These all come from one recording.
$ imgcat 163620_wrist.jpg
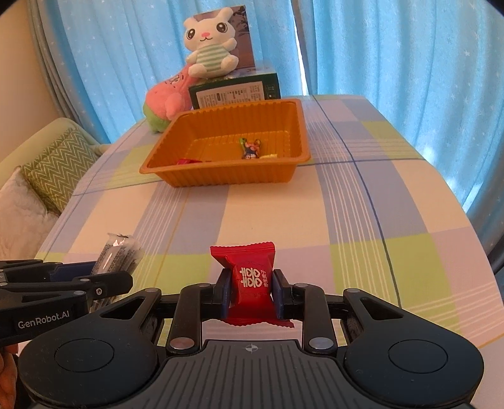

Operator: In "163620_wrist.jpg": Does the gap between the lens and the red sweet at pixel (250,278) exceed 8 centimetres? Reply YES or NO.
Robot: YES
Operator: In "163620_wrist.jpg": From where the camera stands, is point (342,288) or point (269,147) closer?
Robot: point (342,288)
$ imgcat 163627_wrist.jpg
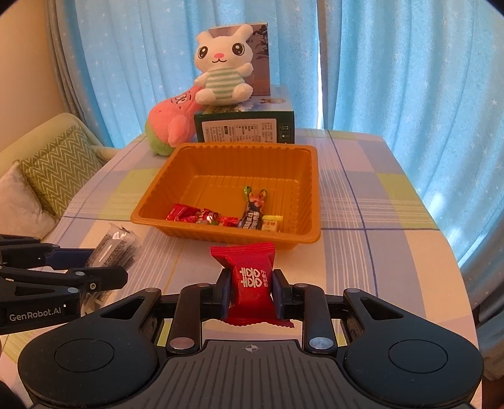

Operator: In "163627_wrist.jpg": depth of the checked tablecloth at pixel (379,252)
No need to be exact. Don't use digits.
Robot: thirty-two centimetres
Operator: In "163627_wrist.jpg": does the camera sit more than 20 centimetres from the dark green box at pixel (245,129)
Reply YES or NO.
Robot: YES
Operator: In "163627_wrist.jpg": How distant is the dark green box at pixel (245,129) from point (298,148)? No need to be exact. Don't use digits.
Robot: twelve centimetres
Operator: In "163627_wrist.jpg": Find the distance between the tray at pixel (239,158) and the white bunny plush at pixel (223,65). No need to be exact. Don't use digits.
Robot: twenty centimetres
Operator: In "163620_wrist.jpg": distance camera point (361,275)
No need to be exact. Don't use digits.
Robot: twenty-four centimetres
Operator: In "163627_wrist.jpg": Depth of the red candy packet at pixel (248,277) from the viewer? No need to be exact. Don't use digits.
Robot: thirteen centimetres
